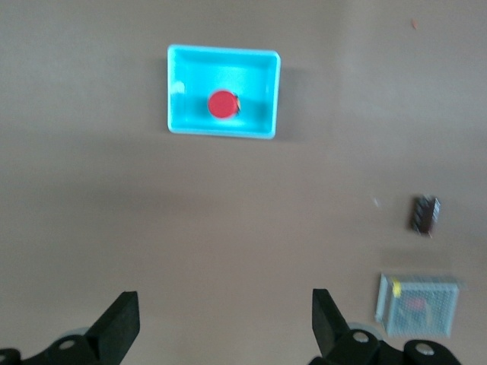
Query: Exceeds 3 in in width: the red button located at x=224, y=102?
(A) Yes
(B) No
Result: B
